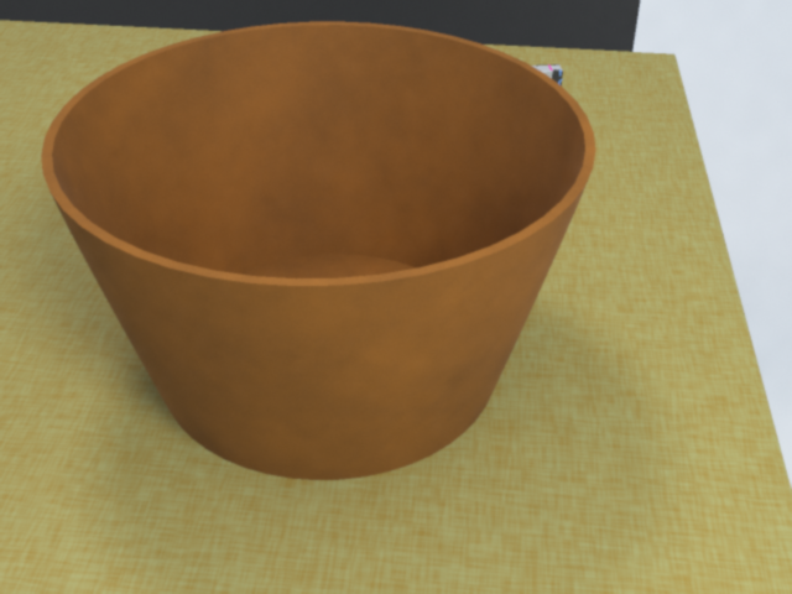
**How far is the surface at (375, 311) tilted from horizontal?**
77°.

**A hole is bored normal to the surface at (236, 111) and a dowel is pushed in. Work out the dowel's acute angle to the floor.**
14°.

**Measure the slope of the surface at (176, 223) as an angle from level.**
75°.

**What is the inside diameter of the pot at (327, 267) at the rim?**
241 mm.

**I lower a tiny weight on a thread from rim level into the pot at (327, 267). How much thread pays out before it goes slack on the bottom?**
130 mm.

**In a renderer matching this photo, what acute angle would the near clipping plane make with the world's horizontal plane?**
54°.

